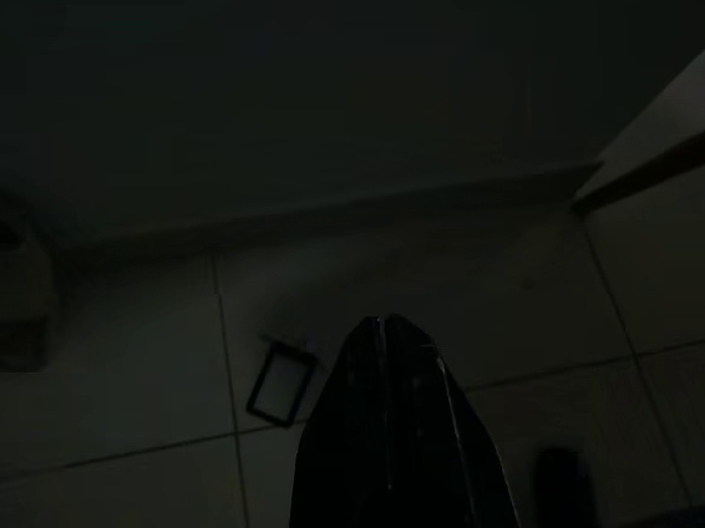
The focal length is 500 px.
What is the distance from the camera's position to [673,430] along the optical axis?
73.1 centimetres

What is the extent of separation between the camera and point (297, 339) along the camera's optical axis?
0.723 meters

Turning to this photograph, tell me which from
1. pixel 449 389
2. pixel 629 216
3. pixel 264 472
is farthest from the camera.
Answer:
pixel 629 216

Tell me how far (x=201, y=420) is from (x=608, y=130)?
2.245 feet

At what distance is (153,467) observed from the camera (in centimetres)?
64.3

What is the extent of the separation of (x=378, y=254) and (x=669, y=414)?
0.498 m

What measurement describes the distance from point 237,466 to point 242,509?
2.14 inches

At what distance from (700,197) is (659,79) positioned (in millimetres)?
401

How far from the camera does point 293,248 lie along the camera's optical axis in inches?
30.91

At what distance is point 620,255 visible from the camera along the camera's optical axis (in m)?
0.825

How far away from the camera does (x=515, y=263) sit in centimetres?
80.9

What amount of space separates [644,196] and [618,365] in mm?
308

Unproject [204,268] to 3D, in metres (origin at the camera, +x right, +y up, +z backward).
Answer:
(-0.225, -0.007, -0.757)

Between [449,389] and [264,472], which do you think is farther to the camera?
[264,472]

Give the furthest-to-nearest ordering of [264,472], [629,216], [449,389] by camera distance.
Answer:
1. [629,216]
2. [264,472]
3. [449,389]

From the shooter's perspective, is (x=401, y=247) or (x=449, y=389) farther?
(x=401, y=247)

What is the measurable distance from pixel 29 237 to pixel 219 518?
41.2 cm

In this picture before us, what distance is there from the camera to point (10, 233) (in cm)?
53.5

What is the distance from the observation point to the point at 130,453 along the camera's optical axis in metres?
0.646

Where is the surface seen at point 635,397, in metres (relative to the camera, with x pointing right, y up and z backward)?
(0.425, -0.201, -0.743)

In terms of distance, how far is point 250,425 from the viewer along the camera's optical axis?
2.205 ft

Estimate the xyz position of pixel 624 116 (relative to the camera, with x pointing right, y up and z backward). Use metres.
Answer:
(0.356, 0.193, -0.656)
